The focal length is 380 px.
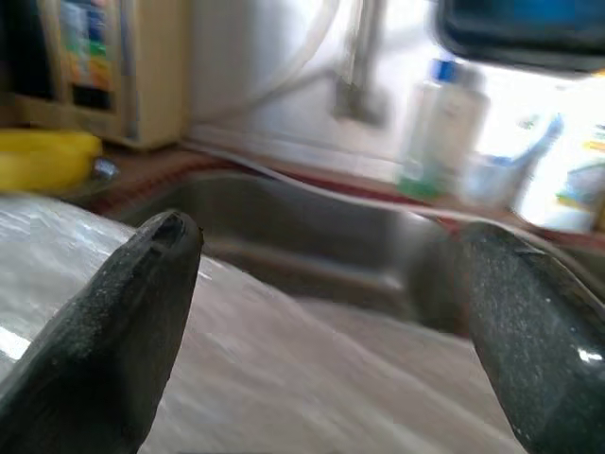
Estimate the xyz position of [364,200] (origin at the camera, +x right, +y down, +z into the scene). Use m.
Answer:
(0.097, -0.032, 0.575)

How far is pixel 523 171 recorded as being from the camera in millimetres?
556

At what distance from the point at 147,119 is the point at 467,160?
500 mm

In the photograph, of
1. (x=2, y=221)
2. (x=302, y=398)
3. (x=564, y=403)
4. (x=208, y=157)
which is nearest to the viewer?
(x=564, y=403)

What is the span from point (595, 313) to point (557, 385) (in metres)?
0.013

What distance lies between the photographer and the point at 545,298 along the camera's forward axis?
66 mm

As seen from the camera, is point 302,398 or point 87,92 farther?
point 87,92

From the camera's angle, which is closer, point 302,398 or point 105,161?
point 302,398

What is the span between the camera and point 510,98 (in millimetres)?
562

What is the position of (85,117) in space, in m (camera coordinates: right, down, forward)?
(-0.321, -0.156, 0.565)

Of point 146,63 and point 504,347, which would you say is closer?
point 504,347

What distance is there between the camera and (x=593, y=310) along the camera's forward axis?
6.2 centimetres

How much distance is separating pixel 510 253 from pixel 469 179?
0.529m

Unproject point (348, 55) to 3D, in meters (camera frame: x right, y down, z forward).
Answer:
(0.074, -0.256, 0.580)

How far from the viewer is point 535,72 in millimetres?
535

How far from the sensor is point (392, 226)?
0.576 meters

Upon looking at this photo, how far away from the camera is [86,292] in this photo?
6.4cm

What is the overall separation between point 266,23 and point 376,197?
1.089ft

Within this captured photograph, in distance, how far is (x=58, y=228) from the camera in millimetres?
310

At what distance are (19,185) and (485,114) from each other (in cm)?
61.4

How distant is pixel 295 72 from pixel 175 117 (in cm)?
21.3

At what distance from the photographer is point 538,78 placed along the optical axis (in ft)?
1.777

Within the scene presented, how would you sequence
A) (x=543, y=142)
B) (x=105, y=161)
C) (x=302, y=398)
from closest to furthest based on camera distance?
(x=302, y=398), (x=105, y=161), (x=543, y=142)
